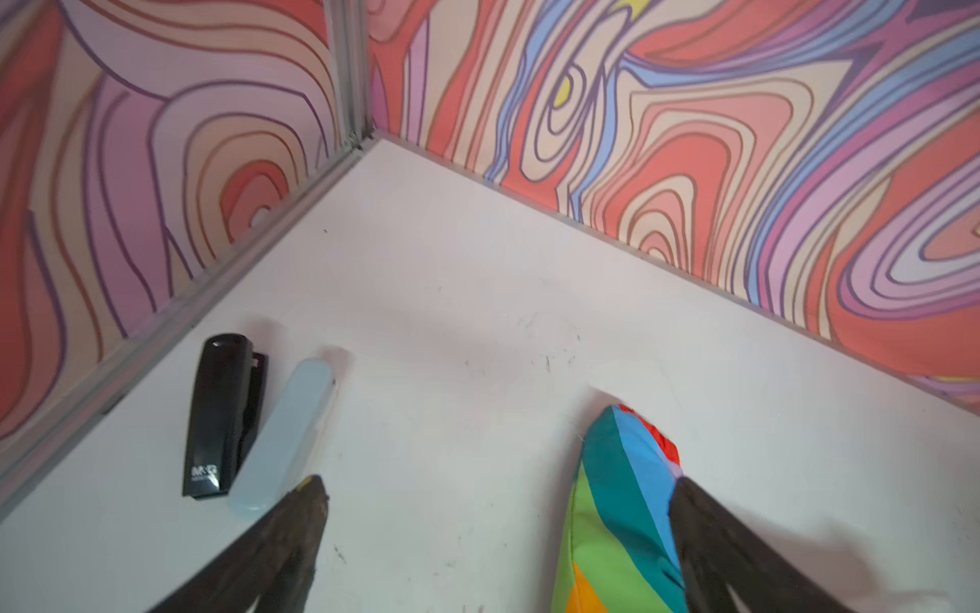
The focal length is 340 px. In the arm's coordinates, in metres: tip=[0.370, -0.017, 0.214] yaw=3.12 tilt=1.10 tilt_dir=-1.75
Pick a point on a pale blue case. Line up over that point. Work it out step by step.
Pale blue case: at (286, 434)
Spot straight below the gripper: (412, 535)
Error right in the image ≈ -0.095 m
Error up in the image ≈ 0.051 m
Image right, in the arm's axes = (cos(yaw), sin(yaw)) = (cos(3.12), sin(3.12)) = (-1.000, 0.022)
Image up, in the arm's axes = (-sin(yaw), cos(yaw)) = (-0.022, -1.000)
Move = error right * image right + error up * image up = -0.095 * (-1.000, 0.022) + 0.051 * (-0.022, -1.000) = (0.094, -0.053) m
New position = tip + move = (0.370, -0.017) + (0.094, -0.053) = (0.464, -0.070) m
Distance to move = sqrt(0.094^2 + (-0.053)^2) = 0.108 m
Lined up already (within 0.02 m)? 0.108 >= 0.02, so no
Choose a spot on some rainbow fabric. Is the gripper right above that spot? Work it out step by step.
Rainbow fabric: at (620, 509)
Spot straight below the gripper: (412, 535)
Error right in the image ≈ 0.147 m
Error up in the image ≈ 0.013 m
Image right, in the arm's axes = (cos(yaw), sin(yaw)) = (cos(3.12), sin(3.12)) = (-1.000, 0.022)
Image up, in the arm's axes = (-sin(yaw), cos(yaw)) = (-0.022, -1.000)
Move = error right * image right + error up * image up = 0.147 * (-1.000, 0.022) + 0.013 * (-0.022, -1.000) = (-0.147, -0.010) m
New position = tip + move = (0.370, -0.017) + (-0.147, -0.010) = (0.223, -0.027) m
Distance to move = sqrt((-0.147)^2 + (-0.010)^2) = 0.147 m
Lined up (within 0.02 m)? 0.147 >= 0.02, so no
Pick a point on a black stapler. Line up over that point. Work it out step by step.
Black stapler: at (222, 414)
Spot straight below the gripper: (412, 535)
Error right in the image ≈ -0.138 m
Error up in the image ≈ 0.061 m
Image right, in the arm's axes = (cos(yaw), sin(yaw)) = (cos(3.12), sin(3.12)) = (-1.000, 0.022)
Image up, in the arm's axes = (-sin(yaw), cos(yaw)) = (-0.022, -1.000)
Move = error right * image right + error up * image up = -0.138 * (-1.000, 0.022) + 0.061 * (-0.022, -1.000) = (0.137, -0.064) m
New position = tip + move = (0.370, -0.017) + (0.137, -0.064) = (0.507, -0.081) m
Distance to move = sqrt(0.137^2 + (-0.064)^2) = 0.151 m
Lined up already (within 0.02 m)? 0.151 >= 0.02, so no
